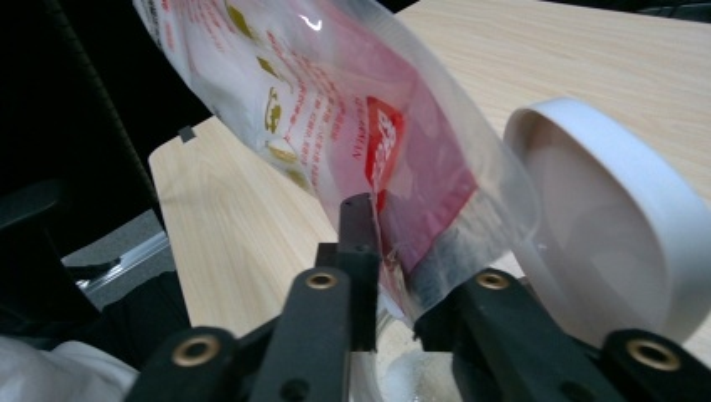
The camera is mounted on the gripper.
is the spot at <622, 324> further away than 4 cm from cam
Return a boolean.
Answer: True
